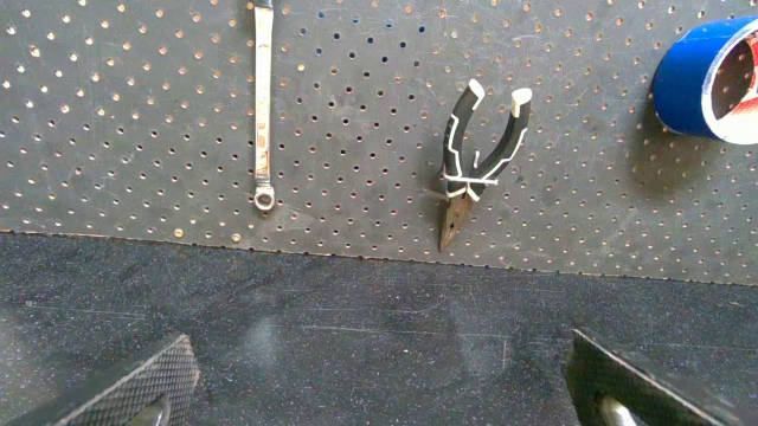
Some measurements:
(1) Where's the tape roll relative to the claw, left or right?
(1) right (2) left
Solution: 1
(2) How far are the gripper fingertips from the wrench?
(1) 26.1 cm (2) 15.0 cm (3) 45.3 cm
Solution: 1
(3) By how much should the gripper move forward to bring its tips level with the pliers?
(1) 22.6 cm (2) 41.9 cm (3) 77.6 cm
Solution: 1
